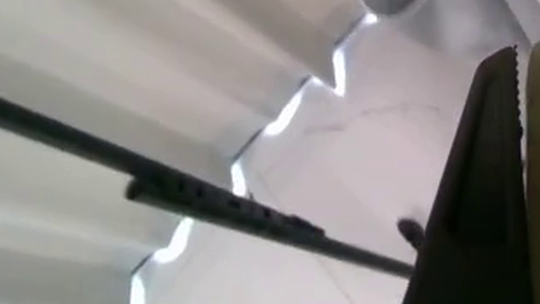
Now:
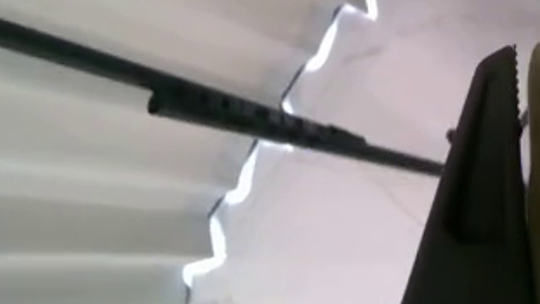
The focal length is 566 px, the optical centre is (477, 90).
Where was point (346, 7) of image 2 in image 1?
[313, 79]
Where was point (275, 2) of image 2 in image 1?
[245, 67]
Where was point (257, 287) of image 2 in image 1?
out of view
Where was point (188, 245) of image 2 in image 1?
[103, 303]
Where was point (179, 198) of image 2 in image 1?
[107, 252]
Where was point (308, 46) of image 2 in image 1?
[269, 111]
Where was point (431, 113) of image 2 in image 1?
[384, 198]
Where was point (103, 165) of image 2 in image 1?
[32, 210]
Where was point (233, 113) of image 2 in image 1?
[207, 203]
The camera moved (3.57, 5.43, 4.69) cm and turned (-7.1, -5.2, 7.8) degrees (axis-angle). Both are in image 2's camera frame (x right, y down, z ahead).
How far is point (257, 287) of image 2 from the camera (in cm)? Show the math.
In image 1: out of view, so can't triangulate
Depth by eye: about 144.5 cm
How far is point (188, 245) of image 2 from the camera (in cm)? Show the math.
In image 1: (103, 303)
Lens distortion: too large to triangulate
Depth by eye: about 150.5 cm
